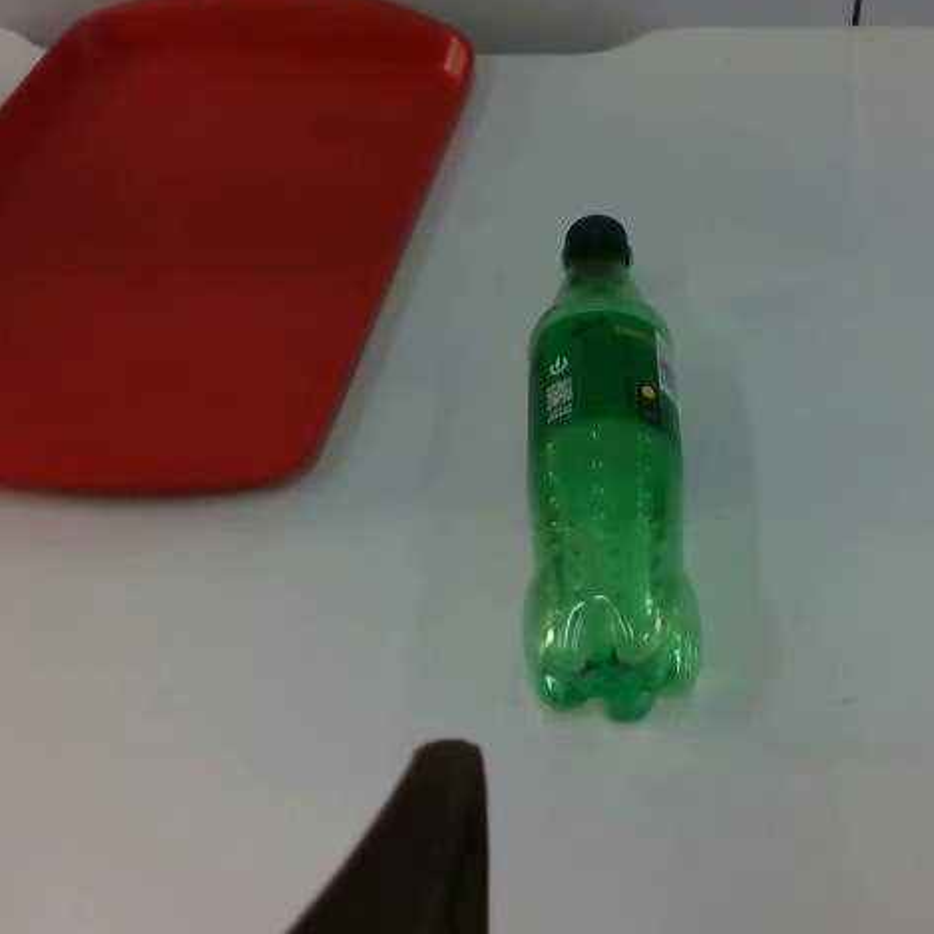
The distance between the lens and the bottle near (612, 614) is 41.7 centimetres.
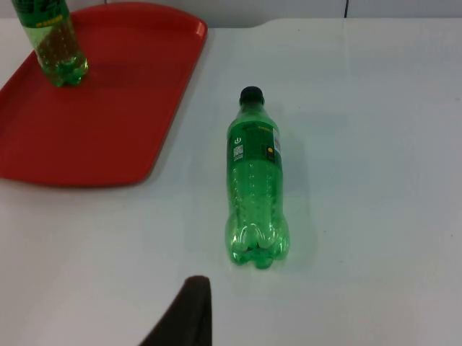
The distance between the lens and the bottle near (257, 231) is 41.8 centimetres.
